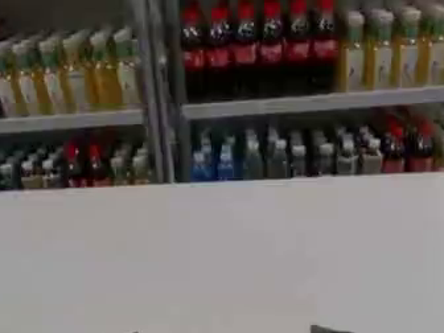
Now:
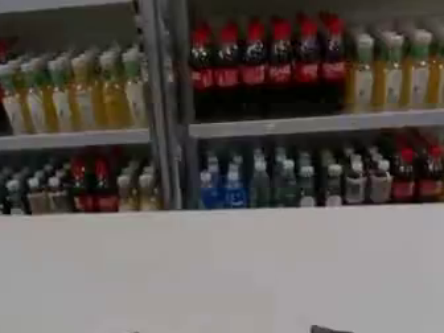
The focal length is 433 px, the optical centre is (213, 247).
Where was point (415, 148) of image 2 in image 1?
[406, 127]
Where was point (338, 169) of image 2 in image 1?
[330, 148]
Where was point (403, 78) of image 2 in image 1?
[393, 56]
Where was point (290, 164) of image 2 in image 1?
[282, 144]
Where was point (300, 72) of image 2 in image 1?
[291, 50]
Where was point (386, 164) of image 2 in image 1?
[377, 142]
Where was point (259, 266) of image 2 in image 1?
[252, 234]
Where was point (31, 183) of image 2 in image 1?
[24, 166]
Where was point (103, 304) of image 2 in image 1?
[103, 272]
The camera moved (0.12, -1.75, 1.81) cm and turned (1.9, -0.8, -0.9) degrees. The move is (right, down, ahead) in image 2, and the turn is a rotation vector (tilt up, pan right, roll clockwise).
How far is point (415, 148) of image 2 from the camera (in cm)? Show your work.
In image 1: (406, 127)
Lens distortion: small
With the camera's turn undone = (406, 127) rotated by (-1.9, 0.8, 0.9) degrees = (413, 145)
Parallax in y = 145 - 148 = -3 px, too small to triangulate
Estimated depth ≈ 127.1 cm
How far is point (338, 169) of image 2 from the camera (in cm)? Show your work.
In image 1: (330, 148)
Lens distortion: small
With the camera's turn undone = (330, 148) rotated by (-1.9, 0.8, 0.9) degrees = (337, 165)
Parallax in y = 165 - 169 = -4 px, too small to triangulate
Estimated depth ≈ 125.4 cm
